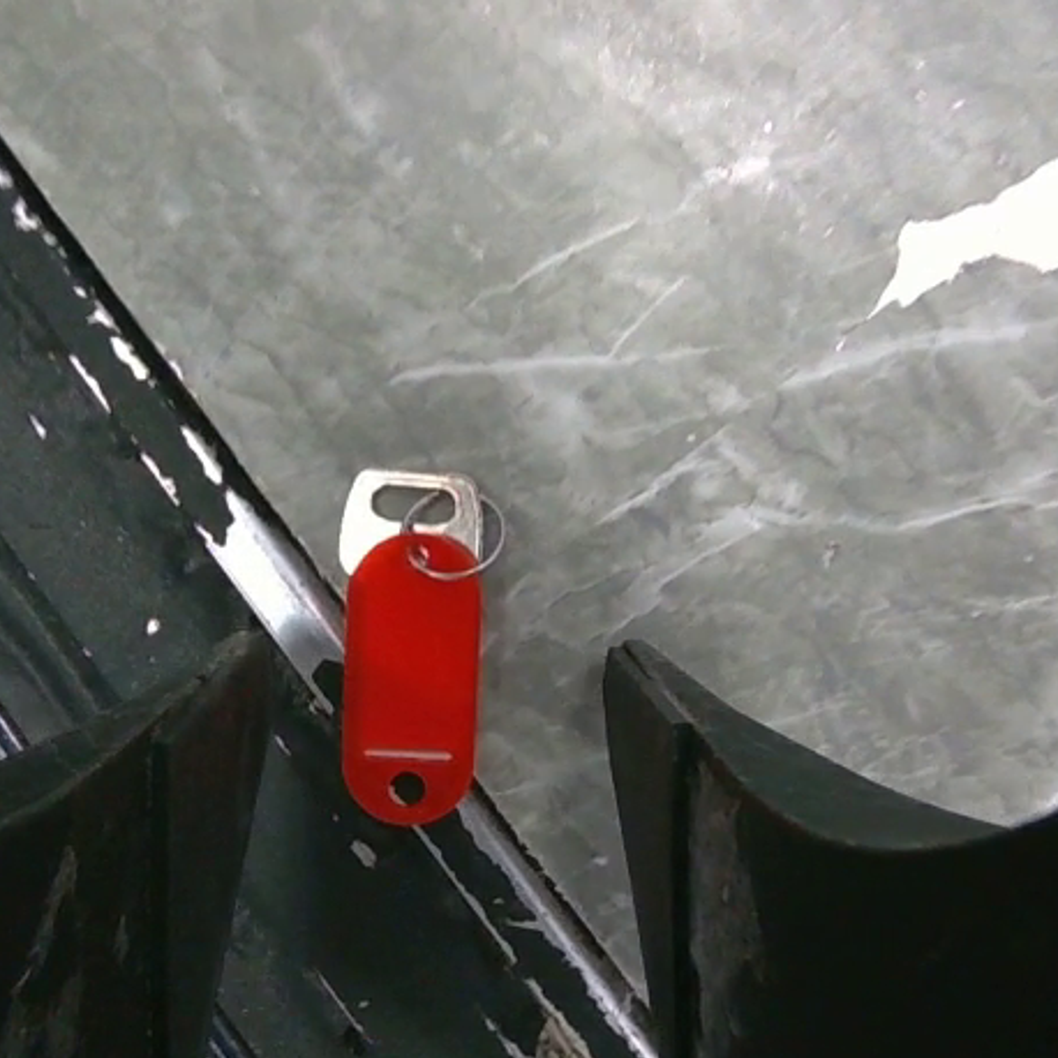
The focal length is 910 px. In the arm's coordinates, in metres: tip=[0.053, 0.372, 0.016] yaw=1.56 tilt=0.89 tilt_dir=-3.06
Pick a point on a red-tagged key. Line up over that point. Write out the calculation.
Red-tagged key: pixel (410, 659)
Where the gripper would land: (453, 650)
Error right in the picture ≈ -0.007 m
Error up in the picture ≈ -0.001 m
Picture right, in the arm's axes = (cos(yaw), sin(yaw)) = (cos(1.56), sin(1.56)) = (0.011, 1.000)
Picture up, in the arm's axes = (-sin(yaw), cos(yaw)) = (-1.000, 0.011)
Move = error right * picture right + error up * picture up = -0.007 * (0.011, 1.000) + (-0.001) * (-1.000, 0.011) = (0.001, -0.007) m
Target = tip + move = (0.053, 0.372) + (0.001, -0.007) = (0.054, 0.365) m
Distance to move = sqrt(0.001^2 + (-0.007)^2) = 0.007 m
Lined up to begin with (within 0.02 m)? 0.007 < 0.02, so yes
